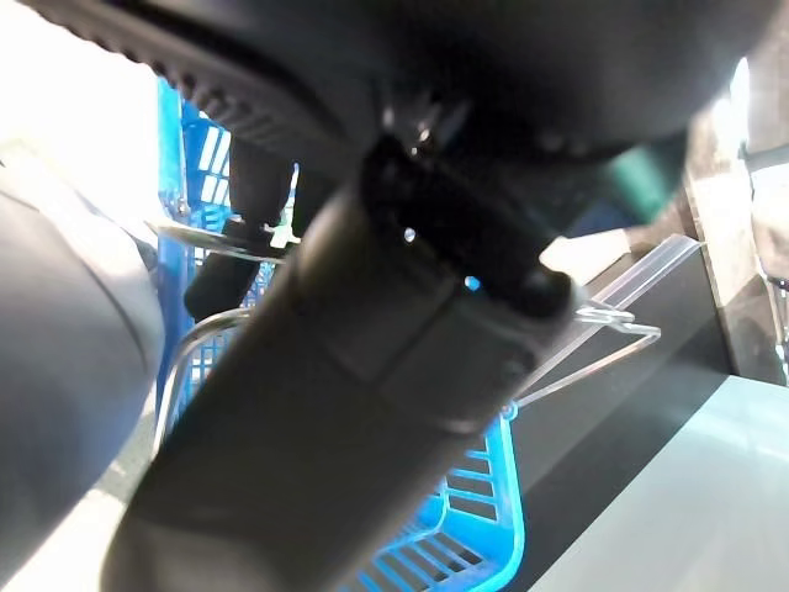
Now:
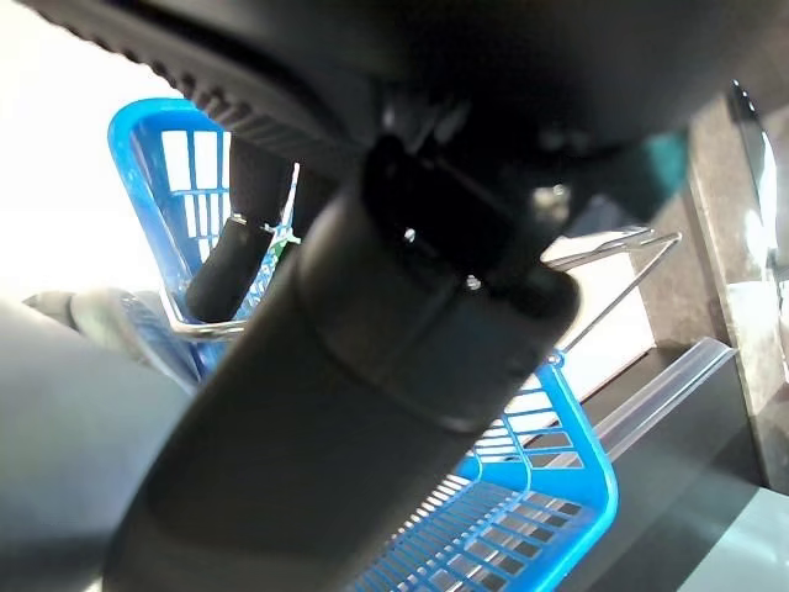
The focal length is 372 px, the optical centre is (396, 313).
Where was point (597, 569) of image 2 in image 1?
[561, 449]
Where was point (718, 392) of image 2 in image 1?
[682, 285]
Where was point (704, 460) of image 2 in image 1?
[668, 351]
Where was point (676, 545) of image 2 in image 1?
[640, 429]
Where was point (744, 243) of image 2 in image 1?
[712, 133]
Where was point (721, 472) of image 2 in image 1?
[687, 362]
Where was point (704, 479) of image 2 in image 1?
[669, 368]
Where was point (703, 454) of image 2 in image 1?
[667, 345]
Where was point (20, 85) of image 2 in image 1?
out of view
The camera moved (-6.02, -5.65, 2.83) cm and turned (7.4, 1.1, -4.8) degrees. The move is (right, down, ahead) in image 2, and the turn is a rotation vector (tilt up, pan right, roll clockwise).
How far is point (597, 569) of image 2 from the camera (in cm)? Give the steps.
In image 1: (561, 449)
Lens distortion: small
Without the rotation = (561, 449) rotated by (-7.4, -1.1, 4.8) degrees = (548, 519)
Parallax in y = 519 − 569 = -50 px
Pixels from centre = 519 − 313 = 206 px
Depth = (focal length × move down − pixels from centre × move ahead) ÷ parallax = (372 × (-5.65) − 206 × 2.83) ÷ (-50) = (-2101.8 − 582.98) ÷ (-50) = -2684.78 ÷ (-50) = 53.7 cm
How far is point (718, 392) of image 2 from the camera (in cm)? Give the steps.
In image 1: (682, 285)
Lens distortion: small
Without the rotation = (682, 285) rotated by (-7.4, -1.1, 4.8) degrees = (671, 357)
Parallax in x = 671 − 718 = -47 px
Pixels from centre = 671 − 396 = 275 px
Depth = (focal length × move right − pixels from centre × move ahead) ÷ parallax = (372 × (-6.02) − 275 × 2.83) ÷ (-47) = (-2239.44 − 778.25) ÷ (-47) = -3017.69 ÷ (-47) = 64.2 cm
